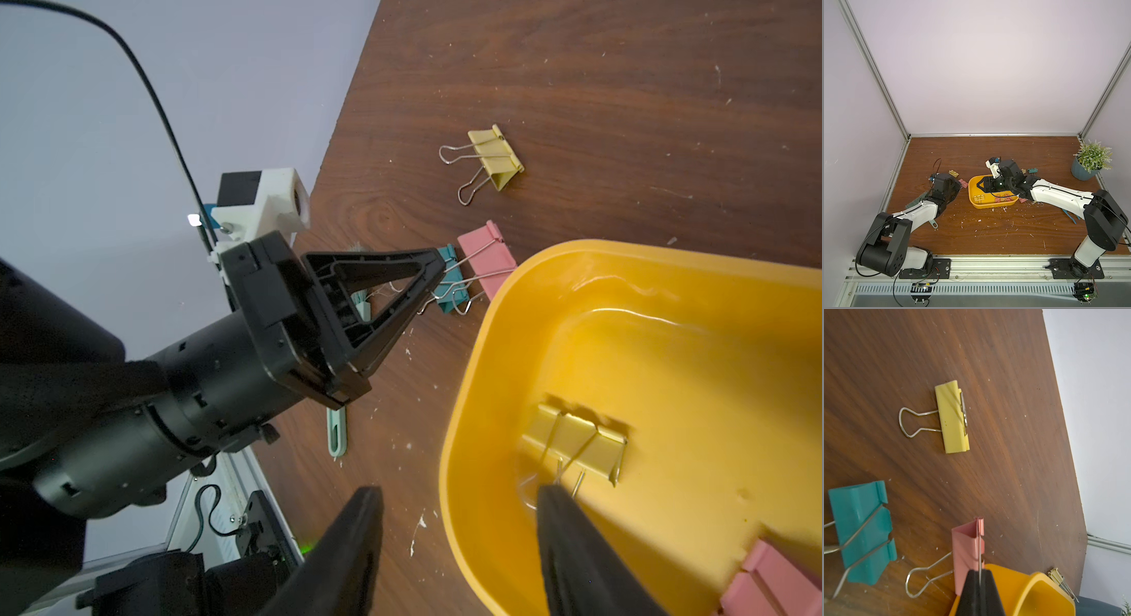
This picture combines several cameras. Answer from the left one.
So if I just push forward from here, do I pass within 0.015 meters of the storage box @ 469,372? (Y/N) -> N.
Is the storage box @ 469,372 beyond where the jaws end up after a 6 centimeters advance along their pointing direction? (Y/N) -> Y.
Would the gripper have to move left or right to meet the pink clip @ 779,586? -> right
